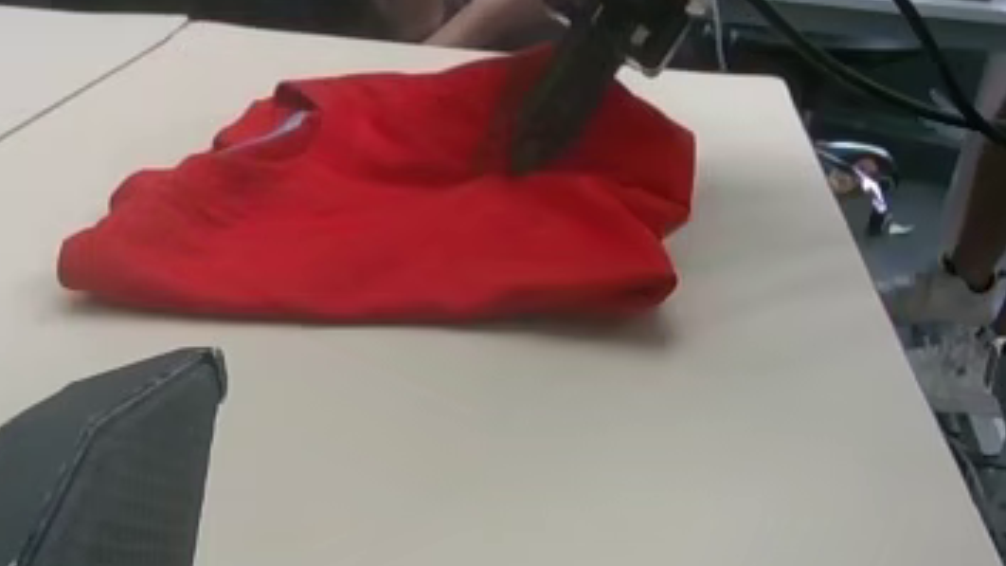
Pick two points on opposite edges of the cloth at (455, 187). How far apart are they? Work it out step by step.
Real size ≈ 23.8 cm
Edges: (111, 203), (690, 177)
Size in the image = √((690 − 111)² + (203 − 177)²) = 580 px
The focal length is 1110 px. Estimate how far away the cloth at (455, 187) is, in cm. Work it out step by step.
Depth = focal length × real size / size in the image = 1110 × 23.8 / 580 = 45.5 cm
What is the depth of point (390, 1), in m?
1.064
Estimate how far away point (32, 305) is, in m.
0.370
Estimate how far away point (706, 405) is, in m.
0.345
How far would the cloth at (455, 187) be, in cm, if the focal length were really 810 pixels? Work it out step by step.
Depth = focal length × real size / size in the image = 810 × 23.8 / 580 = 33.2 cm
